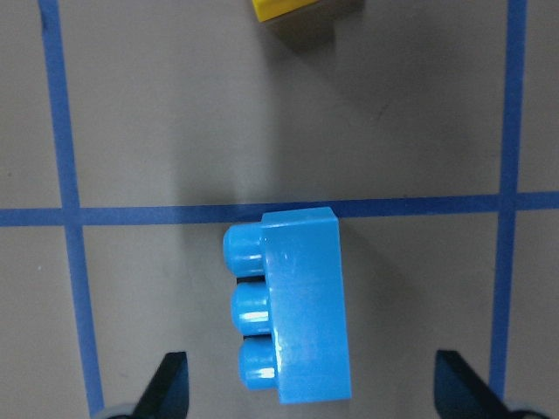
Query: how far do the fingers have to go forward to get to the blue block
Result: Estimated 35 millimetres.
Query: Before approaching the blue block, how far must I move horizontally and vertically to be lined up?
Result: Approximately 8 millimetres left and 4 millimetres up.
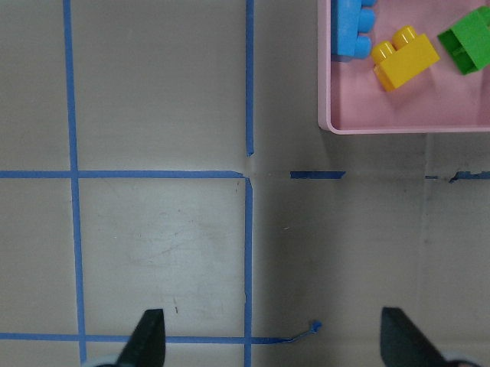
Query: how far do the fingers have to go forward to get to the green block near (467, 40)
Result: Estimated 288 millimetres.
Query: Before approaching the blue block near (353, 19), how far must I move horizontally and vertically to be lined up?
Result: Approximately 112 millimetres right and 224 millimetres up.
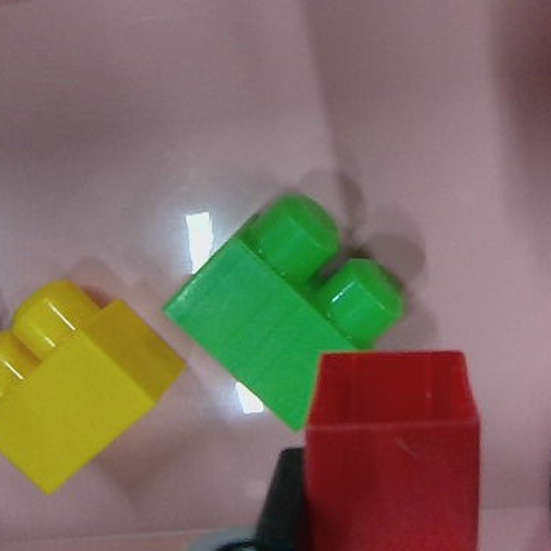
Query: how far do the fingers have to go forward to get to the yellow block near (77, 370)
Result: Estimated 92 millimetres.
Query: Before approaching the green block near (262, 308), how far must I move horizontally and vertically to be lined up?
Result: Approximately 51 millimetres left and 22 millimetres up.
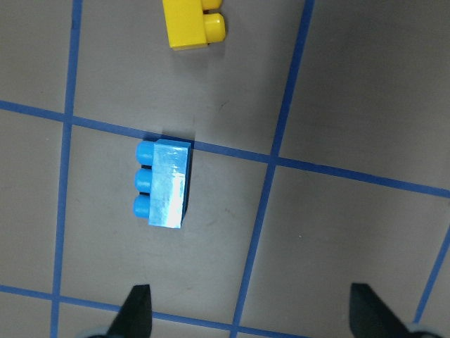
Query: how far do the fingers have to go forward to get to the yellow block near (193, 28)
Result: Estimated 176 millimetres.
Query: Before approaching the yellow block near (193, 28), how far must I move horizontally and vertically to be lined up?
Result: Approximately 47 millimetres left and 176 millimetres up.
